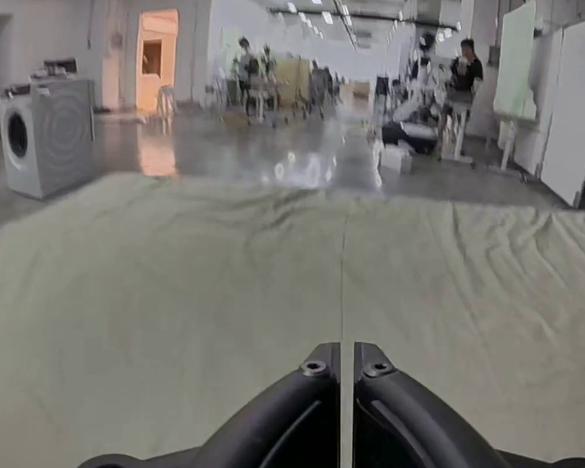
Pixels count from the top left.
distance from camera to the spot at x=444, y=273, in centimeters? Approx. 60.9 centimeters.
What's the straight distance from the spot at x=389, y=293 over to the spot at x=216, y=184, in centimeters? Approx. 70.1 centimeters.
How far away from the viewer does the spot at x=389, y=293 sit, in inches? Approx. 21.8 inches.
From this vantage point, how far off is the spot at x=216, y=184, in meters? Approx. 1.059 meters.
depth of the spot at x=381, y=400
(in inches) Approx. 3.0 inches.
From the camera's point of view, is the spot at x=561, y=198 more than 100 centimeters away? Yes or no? Yes.
